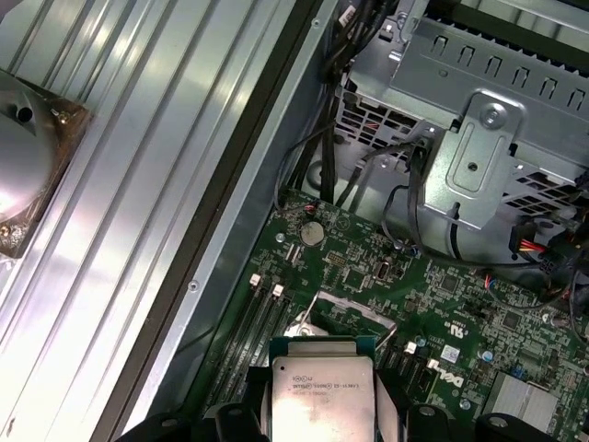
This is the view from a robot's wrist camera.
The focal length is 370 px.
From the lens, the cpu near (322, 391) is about 15.0cm away.
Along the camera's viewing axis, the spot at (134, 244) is 34.7cm out.
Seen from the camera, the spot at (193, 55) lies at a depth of 36.2cm.
